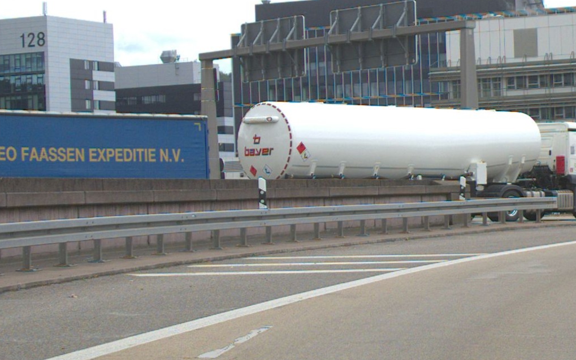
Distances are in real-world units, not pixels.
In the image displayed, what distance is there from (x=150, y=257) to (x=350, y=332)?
11.7m

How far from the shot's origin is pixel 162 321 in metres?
18.9

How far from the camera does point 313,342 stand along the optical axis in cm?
1696

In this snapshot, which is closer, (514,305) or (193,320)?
(193,320)

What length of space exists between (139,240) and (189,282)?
727cm

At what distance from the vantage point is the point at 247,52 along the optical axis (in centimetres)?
7983

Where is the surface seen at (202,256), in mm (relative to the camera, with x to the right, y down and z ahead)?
(-1330, 1182, 29989)

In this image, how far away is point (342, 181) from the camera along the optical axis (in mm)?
46384

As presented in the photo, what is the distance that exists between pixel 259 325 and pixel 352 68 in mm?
57962

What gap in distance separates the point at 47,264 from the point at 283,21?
54.3 metres

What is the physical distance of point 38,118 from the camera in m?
64.5

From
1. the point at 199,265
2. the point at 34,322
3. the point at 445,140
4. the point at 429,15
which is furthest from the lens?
the point at 429,15

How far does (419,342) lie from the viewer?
17.0 metres

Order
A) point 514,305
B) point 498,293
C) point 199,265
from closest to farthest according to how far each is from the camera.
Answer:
point 514,305, point 498,293, point 199,265

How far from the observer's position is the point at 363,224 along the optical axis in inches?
1675

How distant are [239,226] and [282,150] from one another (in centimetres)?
1904

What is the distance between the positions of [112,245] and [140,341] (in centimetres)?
1150

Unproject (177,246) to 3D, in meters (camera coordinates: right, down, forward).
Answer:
(-1.75, 1.05, 30.76)

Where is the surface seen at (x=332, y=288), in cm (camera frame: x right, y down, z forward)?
(55, 135, 2428)

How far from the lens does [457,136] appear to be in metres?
56.0

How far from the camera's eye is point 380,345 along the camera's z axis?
16644mm

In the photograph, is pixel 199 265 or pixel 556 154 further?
pixel 556 154
